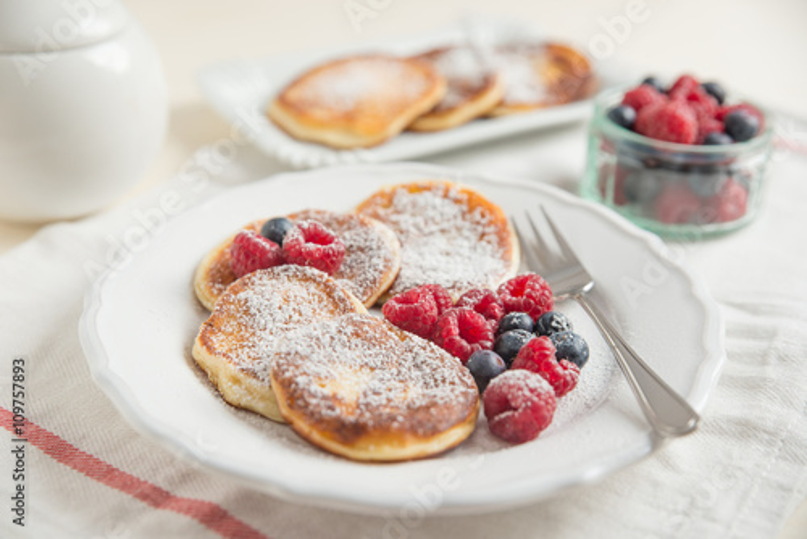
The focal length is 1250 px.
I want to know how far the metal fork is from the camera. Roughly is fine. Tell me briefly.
The metal fork is at a depth of 45 centimeters.
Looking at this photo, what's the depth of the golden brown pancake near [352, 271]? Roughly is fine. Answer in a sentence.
Measured from the camera, the golden brown pancake near [352, 271] is 49 centimeters away.
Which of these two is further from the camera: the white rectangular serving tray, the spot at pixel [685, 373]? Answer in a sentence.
Between the white rectangular serving tray and the spot at pixel [685, 373], the more distant from the lens is the white rectangular serving tray.
